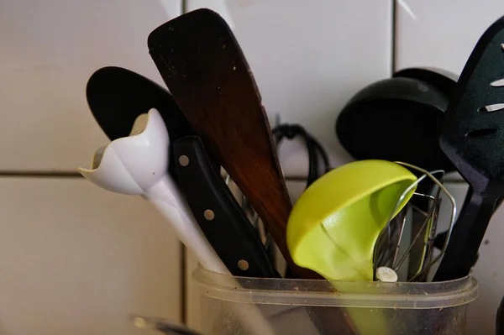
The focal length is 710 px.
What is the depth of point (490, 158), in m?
0.432
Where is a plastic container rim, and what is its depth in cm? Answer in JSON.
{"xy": [336, 290], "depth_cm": 44.4}
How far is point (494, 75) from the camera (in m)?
0.415
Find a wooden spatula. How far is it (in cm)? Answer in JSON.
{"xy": [226, 110], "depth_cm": 44.9}
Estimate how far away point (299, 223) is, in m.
0.420
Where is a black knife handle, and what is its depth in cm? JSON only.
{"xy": [218, 211], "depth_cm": 45.0}
